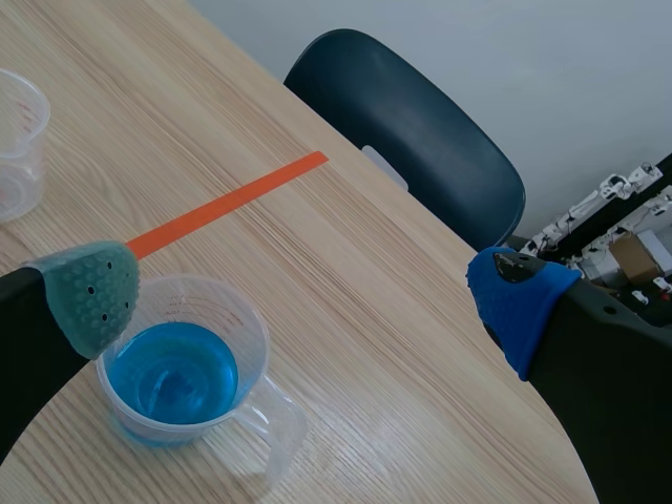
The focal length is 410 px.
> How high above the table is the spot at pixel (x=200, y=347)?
2.6 cm
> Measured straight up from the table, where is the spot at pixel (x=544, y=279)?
26.9 cm
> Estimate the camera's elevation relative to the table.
31.8 cm
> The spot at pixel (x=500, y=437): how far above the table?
0.0 cm
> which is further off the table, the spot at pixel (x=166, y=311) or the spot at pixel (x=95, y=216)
the spot at pixel (x=166, y=311)
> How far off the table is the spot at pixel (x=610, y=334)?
27.8 cm
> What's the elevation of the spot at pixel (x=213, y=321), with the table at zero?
5.1 cm
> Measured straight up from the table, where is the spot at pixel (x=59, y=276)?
23.0 cm
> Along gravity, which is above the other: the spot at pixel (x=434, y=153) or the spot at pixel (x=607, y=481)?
the spot at pixel (x=607, y=481)
